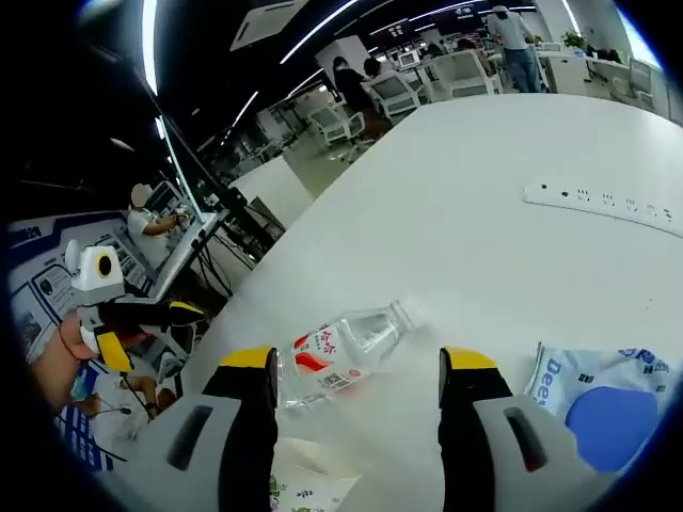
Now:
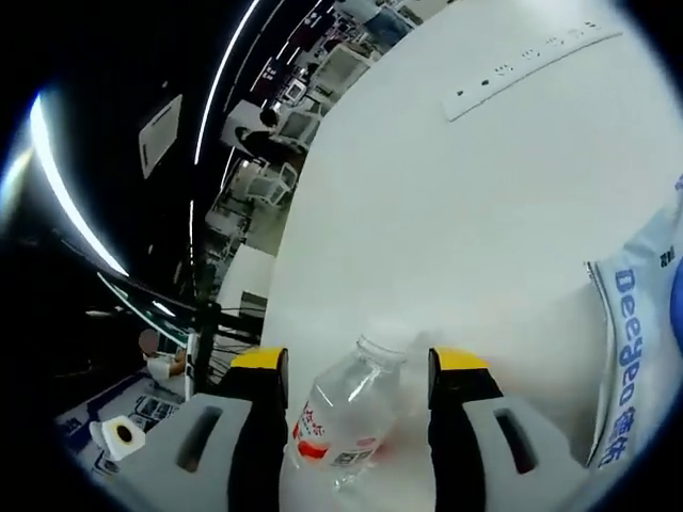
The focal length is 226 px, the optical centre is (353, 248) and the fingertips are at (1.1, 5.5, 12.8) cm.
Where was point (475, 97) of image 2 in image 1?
[553, 199]
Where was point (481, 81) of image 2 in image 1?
[563, 191]
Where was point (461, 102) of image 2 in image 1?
[541, 194]
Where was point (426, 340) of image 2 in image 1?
[427, 330]
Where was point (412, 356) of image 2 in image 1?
[413, 334]
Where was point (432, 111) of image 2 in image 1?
[514, 181]
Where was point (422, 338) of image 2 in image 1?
[425, 327]
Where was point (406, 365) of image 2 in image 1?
[406, 337]
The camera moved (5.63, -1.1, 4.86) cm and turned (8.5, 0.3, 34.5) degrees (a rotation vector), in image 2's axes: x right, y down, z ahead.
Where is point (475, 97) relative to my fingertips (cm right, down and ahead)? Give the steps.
Same point in image 1: (553, 199)
Lens distortion: too large to triangulate
Estimated depth: about 16.3 cm
Right of the camera: about 12.2 cm
Down from the camera: about -15.1 cm
Offset = (right, down, depth) - fingertips = (12.2, -15.1, 16.3) - (1.1, 5.5, 12.8) = (11.1, -20.6, 3.5) cm
If I closed now, would that point be between the fingertips? no
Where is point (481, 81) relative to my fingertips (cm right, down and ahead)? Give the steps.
Same point in image 1: (563, 191)
Lens distortion: too large to triangulate
Estimated depth: about 15.9 cm
Right of the camera: about 13.5 cm
Down from the camera: about -17.6 cm
Offset = (right, down, depth) - fingertips = (13.5, -17.6, 15.9) - (1.1, 5.5, 12.8) = (12.4, -23.1, 3.1) cm
If I closed now, would that point be between the fingertips? no
